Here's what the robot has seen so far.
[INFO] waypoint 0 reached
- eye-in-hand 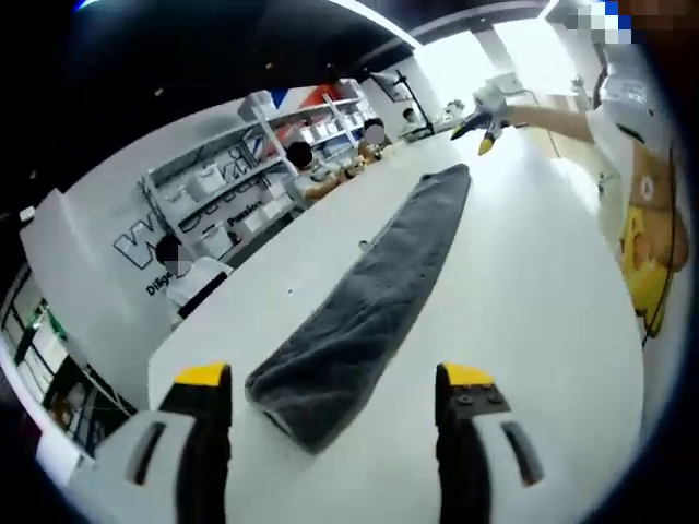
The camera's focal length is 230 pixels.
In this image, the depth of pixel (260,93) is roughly 239 centimeters.
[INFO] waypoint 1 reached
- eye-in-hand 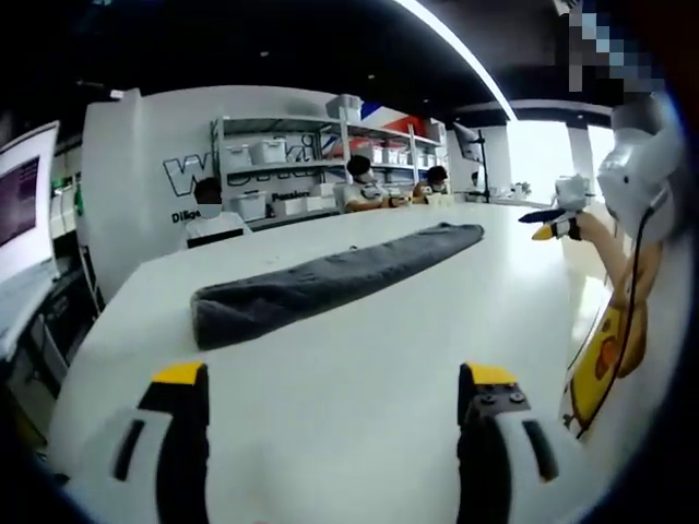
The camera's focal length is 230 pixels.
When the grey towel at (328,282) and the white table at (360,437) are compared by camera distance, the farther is the grey towel.
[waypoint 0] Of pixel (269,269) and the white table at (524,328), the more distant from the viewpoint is pixel (269,269).
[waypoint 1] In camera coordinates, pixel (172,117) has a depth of 166 centimeters.
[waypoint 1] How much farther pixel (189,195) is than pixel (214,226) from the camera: 55 centimeters.
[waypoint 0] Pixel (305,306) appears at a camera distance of 44 centimeters.
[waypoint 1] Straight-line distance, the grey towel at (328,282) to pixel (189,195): 249 centimeters.
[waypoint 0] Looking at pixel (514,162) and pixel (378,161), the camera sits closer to pixel (514,162).
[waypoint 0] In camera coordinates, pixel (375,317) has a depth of 26 centimeters.
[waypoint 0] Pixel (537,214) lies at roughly 29 centimeters from the camera.
